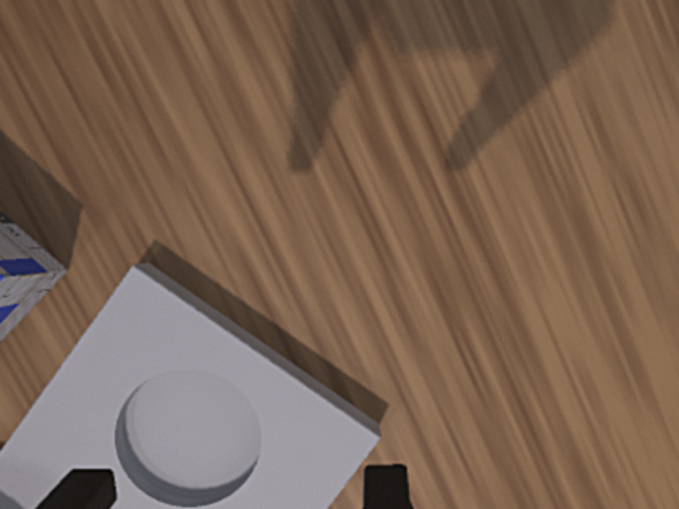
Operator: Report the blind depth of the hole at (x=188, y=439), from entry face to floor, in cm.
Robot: 0.7
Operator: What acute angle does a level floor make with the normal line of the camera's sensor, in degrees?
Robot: 87
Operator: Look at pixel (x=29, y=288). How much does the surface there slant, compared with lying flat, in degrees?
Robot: 90
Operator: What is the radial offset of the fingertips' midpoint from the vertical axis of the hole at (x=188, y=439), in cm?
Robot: 4.9
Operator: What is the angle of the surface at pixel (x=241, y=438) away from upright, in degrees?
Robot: 90
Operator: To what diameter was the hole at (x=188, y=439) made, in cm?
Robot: 5.2
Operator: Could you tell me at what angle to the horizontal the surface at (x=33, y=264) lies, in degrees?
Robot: 90
